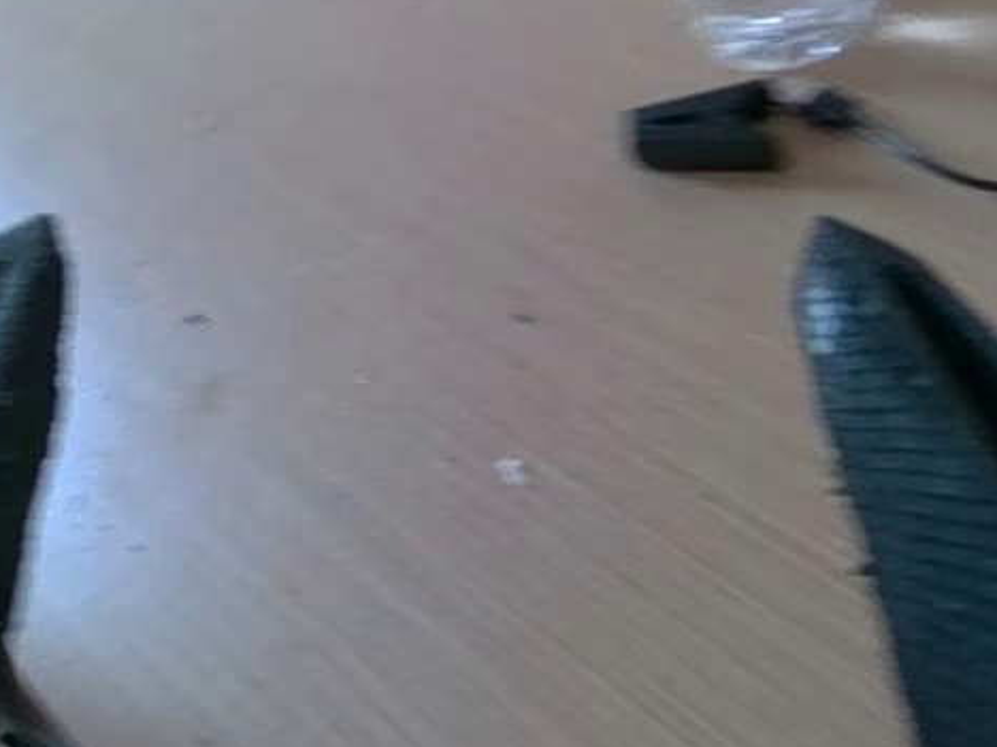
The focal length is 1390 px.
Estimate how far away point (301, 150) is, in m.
0.626
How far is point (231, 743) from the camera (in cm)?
48.4
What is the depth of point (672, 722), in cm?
41.8
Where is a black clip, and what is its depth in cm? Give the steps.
Location: (704, 130)
Opposite edges: (631, 142), (768, 125)
Size in pixels = √((768 − 631)² + (142 − 125)²) = 138 px
True size ≈ 5.0 cm
Distance from the camera = focal length × true size / size in pixels = 1390 × 5.0 / 138 = 50.4 cm
